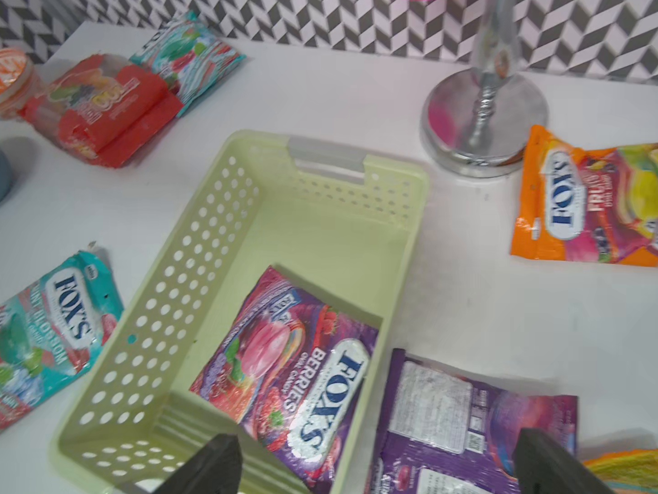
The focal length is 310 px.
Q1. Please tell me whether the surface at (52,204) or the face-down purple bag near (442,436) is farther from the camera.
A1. The surface at (52,204).

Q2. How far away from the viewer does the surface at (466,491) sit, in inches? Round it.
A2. 8 in.

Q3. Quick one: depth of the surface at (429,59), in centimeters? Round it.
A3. 45 cm.

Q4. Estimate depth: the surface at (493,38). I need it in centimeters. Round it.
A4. 28 cm.

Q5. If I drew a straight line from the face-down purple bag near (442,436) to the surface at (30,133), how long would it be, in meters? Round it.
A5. 0.71 m.

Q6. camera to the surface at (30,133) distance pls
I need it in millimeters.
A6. 546 mm.

